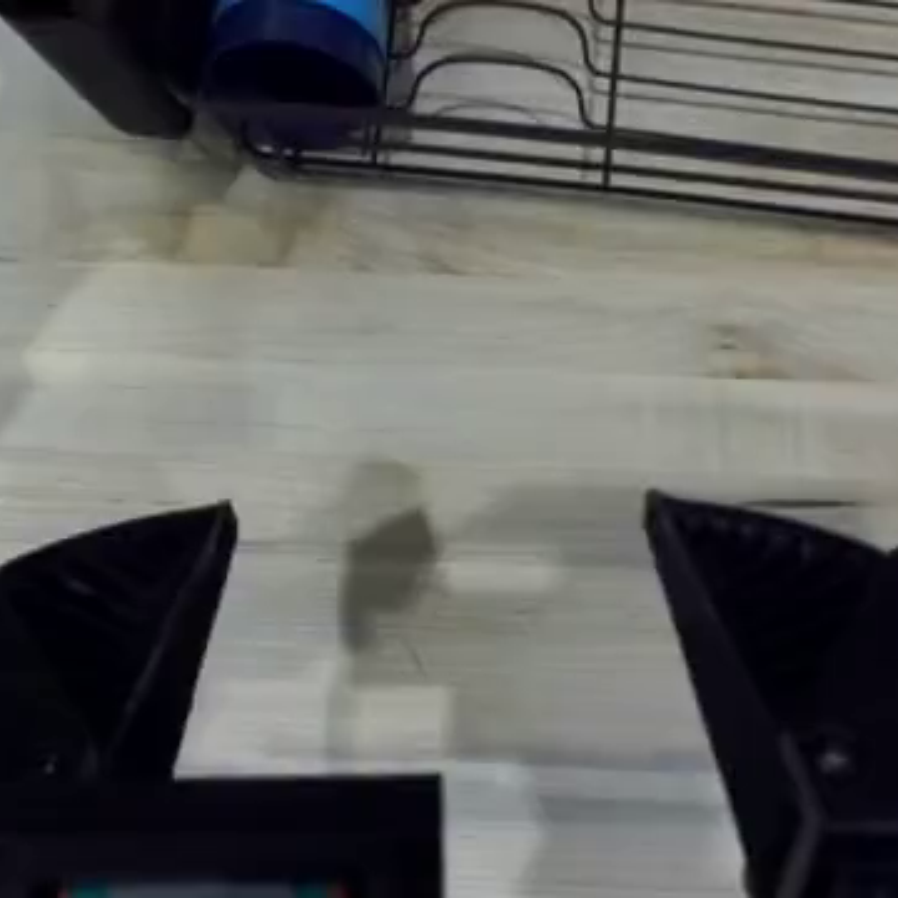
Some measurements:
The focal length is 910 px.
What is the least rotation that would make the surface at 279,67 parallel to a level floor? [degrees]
84
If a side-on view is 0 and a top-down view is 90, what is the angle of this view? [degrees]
83
